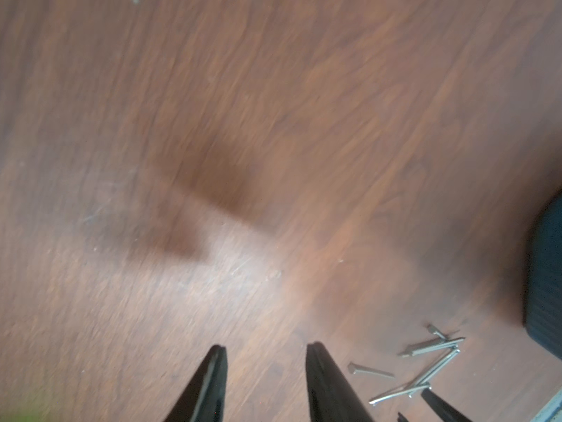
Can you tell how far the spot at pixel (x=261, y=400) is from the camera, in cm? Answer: 17.8 cm, roughly.
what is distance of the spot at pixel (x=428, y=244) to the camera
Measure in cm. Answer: Maybe 18.7 cm.
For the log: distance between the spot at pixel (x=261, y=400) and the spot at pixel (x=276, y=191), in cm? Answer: Looks like 15.5 cm.
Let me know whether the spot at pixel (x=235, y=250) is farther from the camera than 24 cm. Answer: no
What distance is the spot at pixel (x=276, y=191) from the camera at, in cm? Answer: 12.2 cm from the camera.
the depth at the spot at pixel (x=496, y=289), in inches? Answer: I'd estimate 10.2 in.
